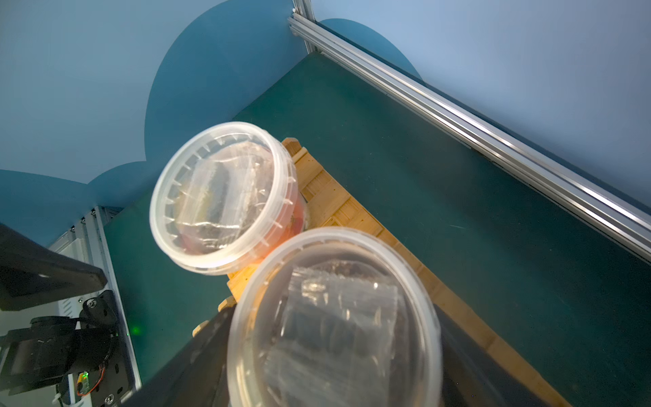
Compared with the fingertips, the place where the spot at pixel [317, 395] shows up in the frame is lower.
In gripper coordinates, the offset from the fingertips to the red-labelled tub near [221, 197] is 4.9 centimeters left, 3.8 centimeters up and 2.9 centimeters forward.
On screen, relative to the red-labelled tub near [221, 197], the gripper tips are lower.
